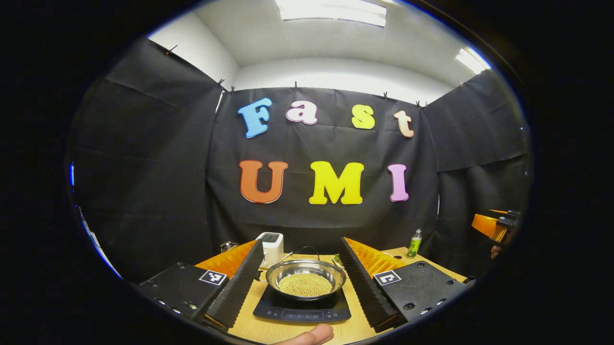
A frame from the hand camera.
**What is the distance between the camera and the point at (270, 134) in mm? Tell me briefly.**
It's 1026 mm away.

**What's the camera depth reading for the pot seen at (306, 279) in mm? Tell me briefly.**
I'd say 452 mm.

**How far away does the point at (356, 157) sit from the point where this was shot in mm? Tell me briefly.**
Close to 1027 mm.

